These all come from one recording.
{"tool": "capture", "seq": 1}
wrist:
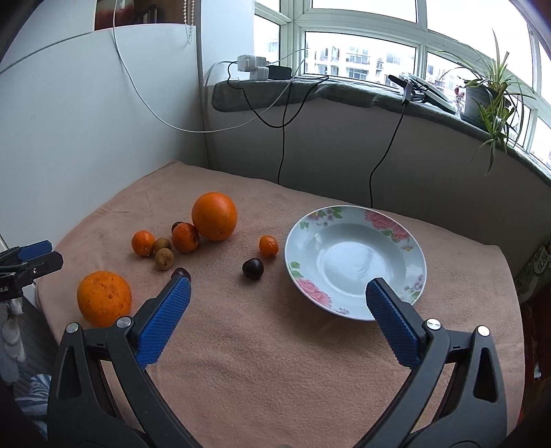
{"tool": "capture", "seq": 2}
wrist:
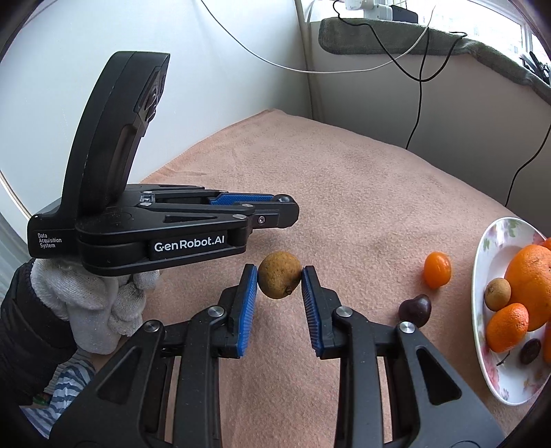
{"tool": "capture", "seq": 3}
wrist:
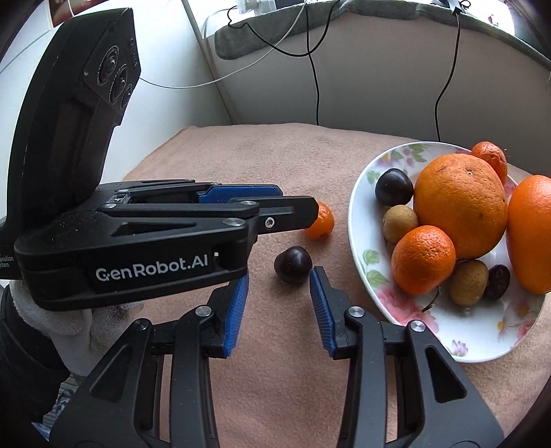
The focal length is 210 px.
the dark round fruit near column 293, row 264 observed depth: 13.1 cm.
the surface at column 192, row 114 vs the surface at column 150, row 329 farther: The surface at column 192, row 114.
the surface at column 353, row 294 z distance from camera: 12.4 cm.
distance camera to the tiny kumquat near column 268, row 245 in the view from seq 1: 26.3 cm.
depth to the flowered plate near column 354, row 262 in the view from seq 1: 25.7 cm.
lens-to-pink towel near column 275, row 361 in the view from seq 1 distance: 16.3 cm.
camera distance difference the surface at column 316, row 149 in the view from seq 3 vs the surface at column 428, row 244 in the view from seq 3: 15.3 cm.
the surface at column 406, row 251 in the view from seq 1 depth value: 24.1 cm.
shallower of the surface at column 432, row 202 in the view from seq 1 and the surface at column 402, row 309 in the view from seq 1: The surface at column 402, row 309 in the view from seq 1.
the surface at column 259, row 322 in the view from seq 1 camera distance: 19.8 cm.
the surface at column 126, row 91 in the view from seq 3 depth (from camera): 8.5 cm.
